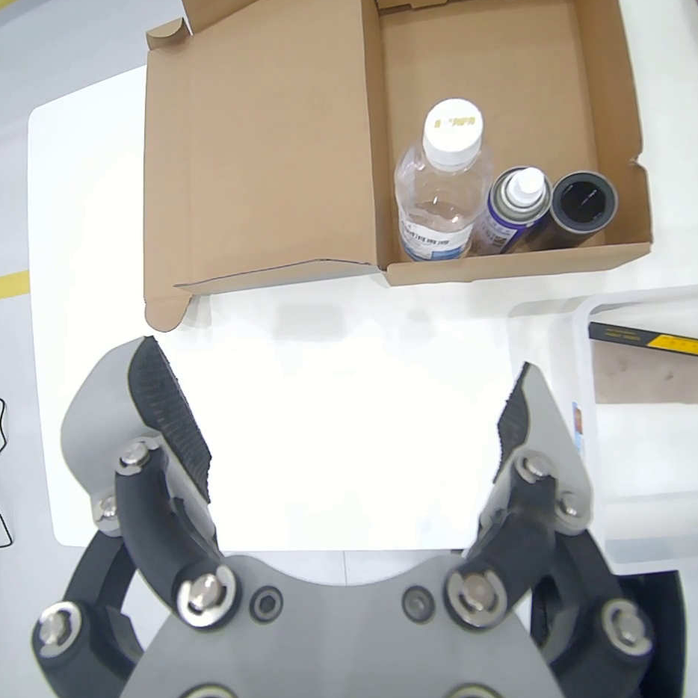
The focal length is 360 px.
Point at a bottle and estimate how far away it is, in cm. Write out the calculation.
Location: (441, 193)
Edges: (394, 179), (491, 179)
Apparent size = 491 - 394 = 97 px
Physical size ≈ 6.3 cm
Depth = focal length · physical size / apparent size = 360 · 6.3 / 97 = 23.4 cm
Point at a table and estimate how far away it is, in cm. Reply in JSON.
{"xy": [321, 440], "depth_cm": 38.1}
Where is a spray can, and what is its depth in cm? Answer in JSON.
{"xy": [518, 209], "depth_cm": 25.2}
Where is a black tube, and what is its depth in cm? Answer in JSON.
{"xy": [584, 204], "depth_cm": 28.1}
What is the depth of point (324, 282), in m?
0.382
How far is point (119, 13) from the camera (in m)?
1.350
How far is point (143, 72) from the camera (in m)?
0.423
